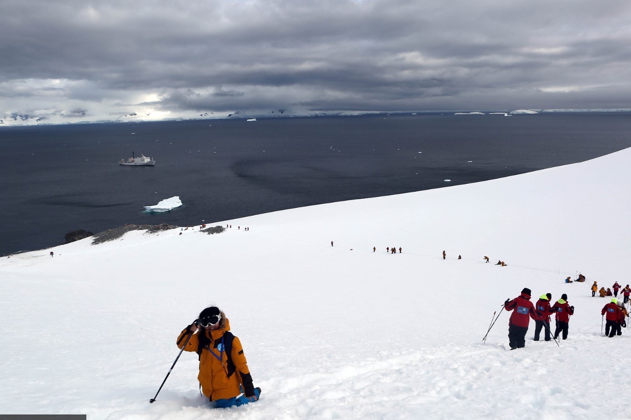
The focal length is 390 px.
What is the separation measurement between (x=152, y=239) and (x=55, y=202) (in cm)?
4910

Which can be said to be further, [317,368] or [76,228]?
[76,228]

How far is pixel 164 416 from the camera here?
549 cm

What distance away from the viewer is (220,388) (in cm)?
567

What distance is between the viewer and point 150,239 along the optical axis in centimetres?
3902

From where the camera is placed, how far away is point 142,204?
241 ft

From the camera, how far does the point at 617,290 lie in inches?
714

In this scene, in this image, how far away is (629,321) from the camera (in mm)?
13641

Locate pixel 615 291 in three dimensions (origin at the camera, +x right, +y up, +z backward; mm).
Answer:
(14025, -3793, -17639)

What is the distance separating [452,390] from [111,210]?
72422mm

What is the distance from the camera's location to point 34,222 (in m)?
61.2

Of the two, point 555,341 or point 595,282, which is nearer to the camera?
point 555,341

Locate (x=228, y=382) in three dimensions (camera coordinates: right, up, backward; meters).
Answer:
(-1.24, -2.48, -5.66)

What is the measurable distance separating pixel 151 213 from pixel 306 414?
65.4 m

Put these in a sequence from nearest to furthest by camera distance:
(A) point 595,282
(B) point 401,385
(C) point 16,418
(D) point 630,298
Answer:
(C) point 16,418 → (B) point 401,385 → (D) point 630,298 → (A) point 595,282

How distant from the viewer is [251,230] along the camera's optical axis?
39.4 meters

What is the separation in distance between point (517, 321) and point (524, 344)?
836mm

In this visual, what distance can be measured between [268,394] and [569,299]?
16.3 m

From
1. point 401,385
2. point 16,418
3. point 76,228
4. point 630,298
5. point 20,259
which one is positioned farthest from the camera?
point 76,228

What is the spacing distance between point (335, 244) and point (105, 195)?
214 ft

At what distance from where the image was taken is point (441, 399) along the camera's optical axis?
21.3ft

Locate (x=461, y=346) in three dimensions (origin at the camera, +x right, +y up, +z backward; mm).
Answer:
(3820, -3563, -10006)
